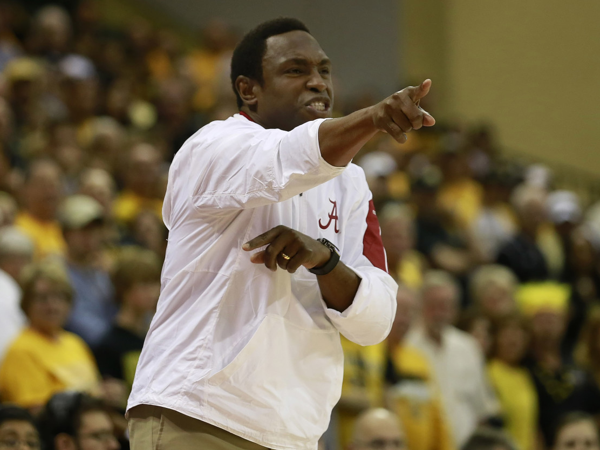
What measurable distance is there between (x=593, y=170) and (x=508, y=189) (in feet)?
19.0

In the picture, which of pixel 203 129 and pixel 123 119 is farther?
pixel 123 119

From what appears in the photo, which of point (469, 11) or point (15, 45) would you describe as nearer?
point (15, 45)

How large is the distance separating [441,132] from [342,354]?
18.2m

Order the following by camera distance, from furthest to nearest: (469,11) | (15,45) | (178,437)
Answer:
(469,11) → (15,45) → (178,437)

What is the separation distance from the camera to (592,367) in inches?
491

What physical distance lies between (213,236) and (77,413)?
9.96 feet

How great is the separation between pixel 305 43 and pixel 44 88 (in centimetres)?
1070

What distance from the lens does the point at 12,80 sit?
15.1 metres

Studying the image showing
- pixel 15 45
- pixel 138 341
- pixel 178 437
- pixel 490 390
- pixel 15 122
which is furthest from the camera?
pixel 15 45

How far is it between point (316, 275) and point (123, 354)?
4807 millimetres

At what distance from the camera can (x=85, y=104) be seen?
15288 mm

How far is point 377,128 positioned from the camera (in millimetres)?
3768

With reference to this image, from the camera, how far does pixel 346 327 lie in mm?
4496

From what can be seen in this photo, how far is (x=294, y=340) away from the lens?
4.40 metres

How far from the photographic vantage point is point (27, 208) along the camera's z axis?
459 inches

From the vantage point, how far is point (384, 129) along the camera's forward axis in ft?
12.3

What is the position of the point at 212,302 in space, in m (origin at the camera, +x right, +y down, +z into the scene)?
(-0.20, 0.18, 4.30)

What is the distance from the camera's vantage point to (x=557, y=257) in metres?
16.3

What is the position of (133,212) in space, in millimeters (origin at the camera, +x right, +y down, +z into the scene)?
(-1189, -86, 13202)

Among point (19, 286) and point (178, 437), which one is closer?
point (178, 437)

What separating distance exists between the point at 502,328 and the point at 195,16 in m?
14.9

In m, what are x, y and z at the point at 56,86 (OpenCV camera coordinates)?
(-2.05, -1.17, 15.62)
